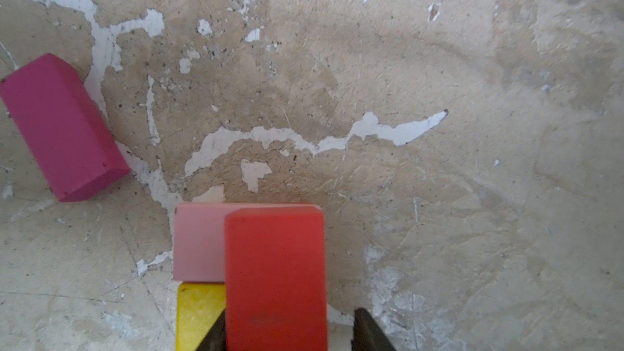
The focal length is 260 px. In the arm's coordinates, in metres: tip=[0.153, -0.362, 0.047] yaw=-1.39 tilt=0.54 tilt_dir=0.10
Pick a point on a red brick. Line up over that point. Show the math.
Red brick: pixel (274, 270)
Where the gripper would land: (292, 327)
Offset right in the picture ≈ -0.007 m
Offset up in the picture ≈ 0.026 m
Picture right, in the arm's axes = (cos(yaw), sin(yaw)) = (cos(-1.39), sin(-1.39)) = (0.180, -0.984)
Picture up, in the arm's axes = (-sin(yaw), cos(yaw)) = (0.984, 0.180)
Move = offset right * picture right + offset up * picture up = -0.007 * (0.180, -0.984) + 0.026 * (0.984, 0.180) = (0.024, 0.012) m
New position = tip + move = (0.153, -0.362) + (0.024, 0.012) = (0.177, -0.350) m
Length of the move = sqrt(0.024^2 + 0.012^2) = 0.027 m
Lined up already (within 0.02 m)? 0.027 >= 0.02, so no
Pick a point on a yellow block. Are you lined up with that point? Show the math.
Yellow block: pixel (198, 321)
Where the gripper would land: (292, 327)
Offset right in the picture ≈ -0.037 m
Offset up in the picture ≈ 0.000 m
Picture right, in the arm's axes = (cos(yaw), sin(yaw)) = (cos(-1.39), sin(-1.39)) = (0.180, -0.984)
Picture up, in the arm's axes = (-sin(yaw), cos(yaw)) = (0.984, 0.180)
Move = offset right * picture right + offset up * picture up = -0.037 * (0.180, -0.984) + 0.000 * (0.984, 0.180) = (-0.007, 0.036) m
New position = tip + move = (0.153, -0.362) + (-0.007, 0.036) = (0.146, -0.326) m
Length of the move = sqrt((-0.007)^2 + 0.036^2) = 0.037 m
Lined up (within 0.02 m)? 0.037 >= 0.02, so no
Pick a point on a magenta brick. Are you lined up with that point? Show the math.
Magenta brick: pixel (63, 129)
Where the gripper would land: (292, 327)
Offset right in the picture ≈ -0.104 m
Offset up in the picture ≈ 0.075 m
Picture right, in the arm's axes = (cos(yaw), sin(yaw)) = (cos(-1.39), sin(-1.39)) = (0.180, -0.984)
Picture up, in the arm's axes = (-sin(yaw), cos(yaw)) = (0.984, 0.180)
Move = offset right * picture right + offset up * picture up = -0.104 * (0.180, -0.984) + 0.075 * (0.984, 0.180) = (0.055, 0.116) m
New position = tip + move = (0.153, -0.362) + (0.055, 0.116) = (0.208, -0.246) m
Length of the move = sqrt(0.055^2 + 0.116^2) = 0.128 m
Lined up (within 0.02 m)? 0.128 >= 0.02, so no
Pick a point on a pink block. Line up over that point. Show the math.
Pink block: pixel (198, 246)
Where the gripper would land: (292, 327)
Offset right in the picture ≈ -0.038 m
Offset up in the picture ≈ 0.026 m
Picture right, in the arm's axes = (cos(yaw), sin(yaw)) = (cos(-1.39), sin(-1.39)) = (0.180, -0.984)
Picture up, in the arm's axes = (-sin(yaw), cos(yaw)) = (0.984, 0.180)
Move = offset right * picture right + offset up * picture up = -0.038 * (0.180, -0.984) + 0.026 * (0.984, 0.180) = (0.019, 0.042) m
New position = tip + move = (0.153, -0.362) + (0.019, 0.042) = (0.172, -0.320) m
Length of the move = sqrt(0.019^2 + 0.042^2) = 0.046 m
Lined up already (within 0.02 m)? 0.046 >= 0.02, so no
